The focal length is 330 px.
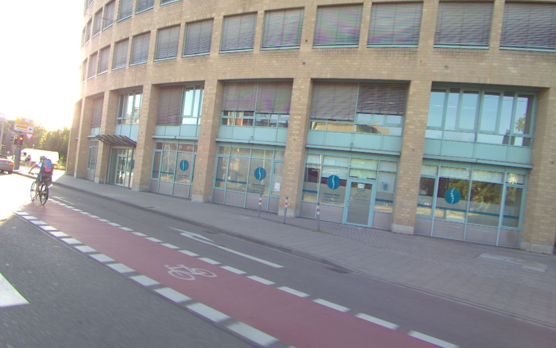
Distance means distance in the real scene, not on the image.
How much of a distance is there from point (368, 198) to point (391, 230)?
1802 millimetres

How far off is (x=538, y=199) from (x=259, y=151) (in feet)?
43.1

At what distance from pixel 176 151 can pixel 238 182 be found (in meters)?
5.11

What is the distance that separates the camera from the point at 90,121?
29.1 meters

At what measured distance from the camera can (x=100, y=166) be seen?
24892 millimetres

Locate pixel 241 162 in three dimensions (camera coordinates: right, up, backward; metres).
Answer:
(-2.07, 0.60, -18.80)

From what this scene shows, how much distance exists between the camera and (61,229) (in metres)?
7.56

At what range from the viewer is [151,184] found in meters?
22.0

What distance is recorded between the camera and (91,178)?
91.8 ft

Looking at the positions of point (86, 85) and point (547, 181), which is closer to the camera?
point (547, 181)

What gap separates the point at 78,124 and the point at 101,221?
28595mm

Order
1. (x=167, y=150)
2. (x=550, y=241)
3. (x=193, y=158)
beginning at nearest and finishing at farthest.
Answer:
(x=550, y=241), (x=193, y=158), (x=167, y=150)

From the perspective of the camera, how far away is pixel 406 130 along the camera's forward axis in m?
15.4

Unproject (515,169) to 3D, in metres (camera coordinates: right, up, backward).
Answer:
(10.60, 0.19, -15.19)

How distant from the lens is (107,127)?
2503 cm

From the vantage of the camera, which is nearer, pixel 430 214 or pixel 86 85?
pixel 430 214

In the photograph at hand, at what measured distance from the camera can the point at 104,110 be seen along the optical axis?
25.3m

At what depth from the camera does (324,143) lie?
17168 mm

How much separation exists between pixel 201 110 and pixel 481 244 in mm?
17619

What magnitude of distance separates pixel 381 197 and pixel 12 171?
27474 millimetres

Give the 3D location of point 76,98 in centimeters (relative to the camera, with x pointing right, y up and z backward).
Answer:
(-1947, 702, -3204)

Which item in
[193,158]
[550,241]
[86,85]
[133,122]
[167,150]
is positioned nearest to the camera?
[550,241]

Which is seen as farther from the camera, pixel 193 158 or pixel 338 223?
pixel 193 158
